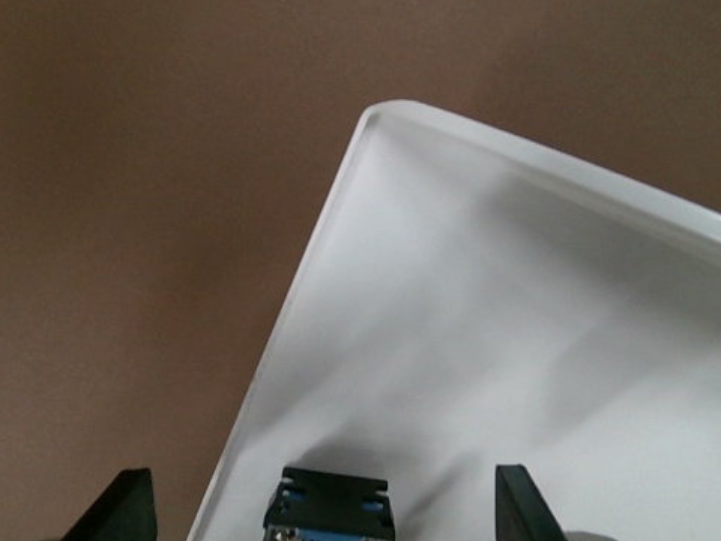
- Given the surface at <284, 193> and the surface at <349, 395>, return the one closer to the camera.
A) the surface at <349, 395>
B) the surface at <284, 193>
- A
- Given the surface at <325, 426> and the surface at <140, 75>, return the one closer to the camera.
A) the surface at <140, 75>
B) the surface at <325, 426>
- B
- Given the surface at <21, 274> and the surface at <696, 429>, return the one closer to the camera.
A) the surface at <21, 274>
B) the surface at <696, 429>
- B
- Depth estimate for the surface at <177, 272>, please.
A) 41 inches
B) 22 inches
C) 12 inches
- C
